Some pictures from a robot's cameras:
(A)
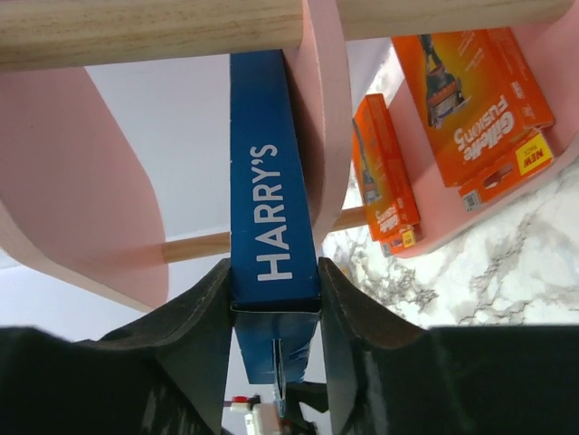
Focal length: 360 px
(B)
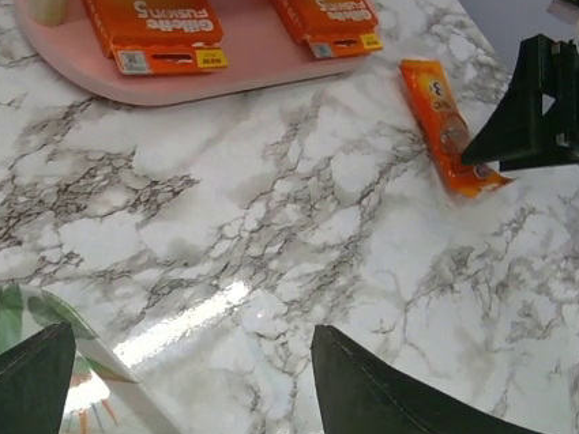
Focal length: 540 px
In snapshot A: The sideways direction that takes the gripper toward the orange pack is right.
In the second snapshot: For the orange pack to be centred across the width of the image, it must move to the right.
